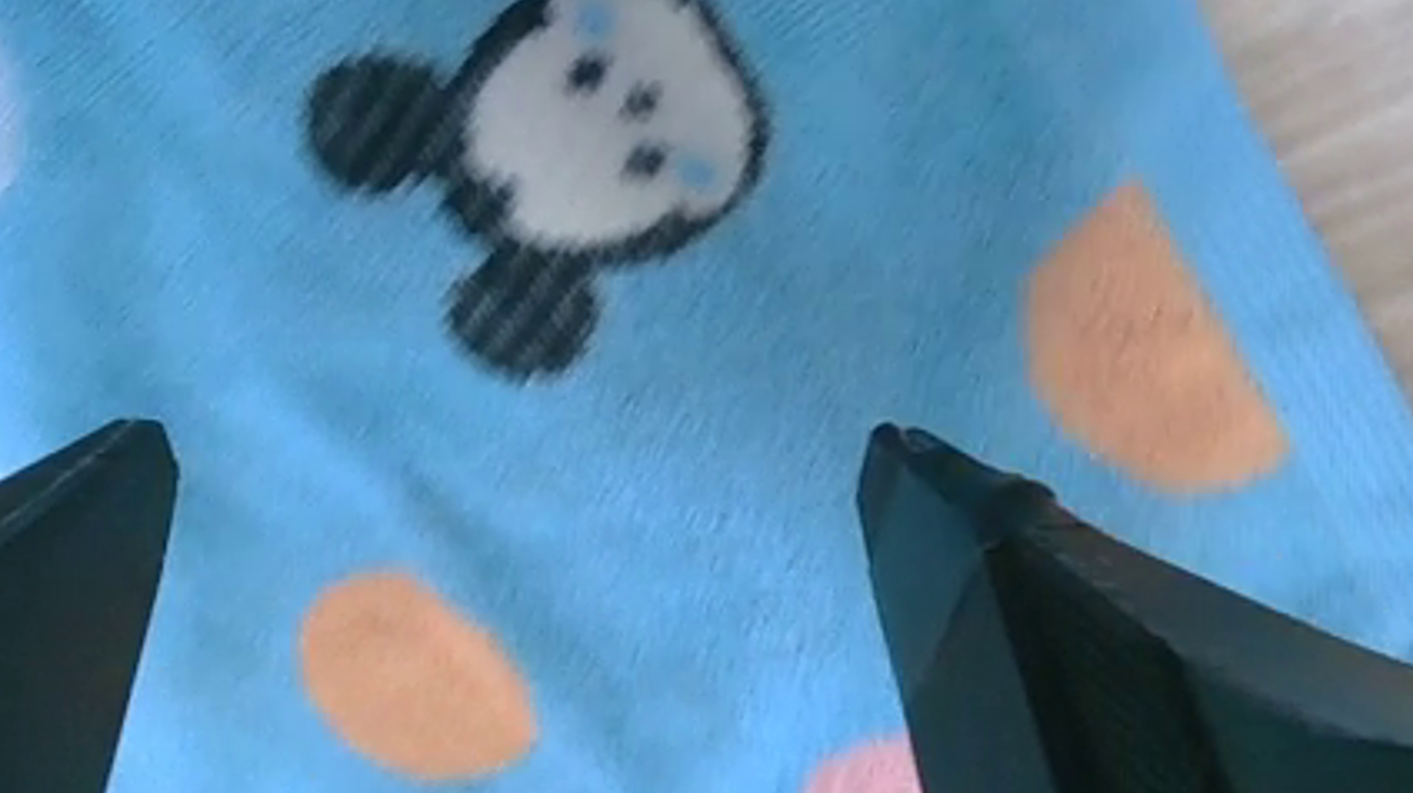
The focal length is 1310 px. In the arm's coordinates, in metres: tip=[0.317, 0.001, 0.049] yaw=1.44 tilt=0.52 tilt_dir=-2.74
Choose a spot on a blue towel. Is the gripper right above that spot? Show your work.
Blue towel: pixel (504, 11)
Spot straight below the gripper: (588, 318)
Offset right in the image: about -0.012 m
Offset up in the image: about 0.042 m
Image right, in the arm's axes = (cos(yaw), sin(yaw)) = (cos(1.44), sin(1.44)) = (0.130, 0.991)
Image up, in the arm's axes = (-sin(yaw), cos(yaw)) = (-0.991, 0.130)
Move = offset right * image right + offset up * image up = -0.012 * (0.130, 0.991) + 0.042 * (-0.991, 0.130) = (-0.043, -0.006) m
Target = tip + move = (0.317, 0.001) + (-0.043, -0.006) = (0.274, -0.005) m
Length of the move = sqrt((-0.043)^2 + (-0.006)^2) = 0.043 m
Lined up (within 0.02 m)? 0.043 >= 0.02, so no
